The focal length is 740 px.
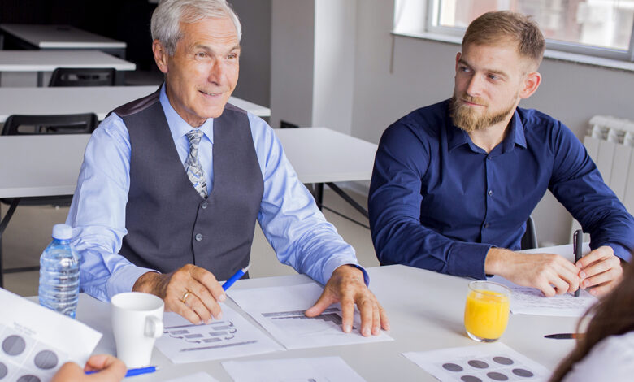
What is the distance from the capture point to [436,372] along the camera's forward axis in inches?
48.1

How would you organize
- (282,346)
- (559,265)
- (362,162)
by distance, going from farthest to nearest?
(362,162) → (559,265) → (282,346)

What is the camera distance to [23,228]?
425 cm

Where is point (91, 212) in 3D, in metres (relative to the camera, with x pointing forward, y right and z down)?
(1.60, -0.49, 0.05)

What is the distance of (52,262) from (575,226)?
300 cm

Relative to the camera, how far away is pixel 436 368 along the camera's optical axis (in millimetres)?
1235

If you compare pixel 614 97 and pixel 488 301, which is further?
pixel 614 97

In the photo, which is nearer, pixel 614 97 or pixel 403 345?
pixel 403 345

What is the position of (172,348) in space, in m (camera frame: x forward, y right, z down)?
(1.25, -0.24, 0.27)

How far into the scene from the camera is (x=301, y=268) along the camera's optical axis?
1751mm

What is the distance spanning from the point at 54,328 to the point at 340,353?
1.57ft

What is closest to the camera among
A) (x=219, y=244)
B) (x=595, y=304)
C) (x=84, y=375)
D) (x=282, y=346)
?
(x=595, y=304)

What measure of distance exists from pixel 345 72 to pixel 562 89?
1973mm

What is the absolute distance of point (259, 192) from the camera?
1.88m

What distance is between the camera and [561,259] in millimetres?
1592

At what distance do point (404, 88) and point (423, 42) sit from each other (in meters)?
0.35

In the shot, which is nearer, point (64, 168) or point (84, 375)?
point (84, 375)

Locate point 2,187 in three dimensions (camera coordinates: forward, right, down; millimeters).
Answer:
(2328, -997, -12)

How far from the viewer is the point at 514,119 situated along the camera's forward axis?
2.09 metres

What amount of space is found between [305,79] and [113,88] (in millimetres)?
1575

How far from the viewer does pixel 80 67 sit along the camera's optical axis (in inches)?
200

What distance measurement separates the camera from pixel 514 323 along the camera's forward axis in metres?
1.46

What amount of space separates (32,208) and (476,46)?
3.51 metres
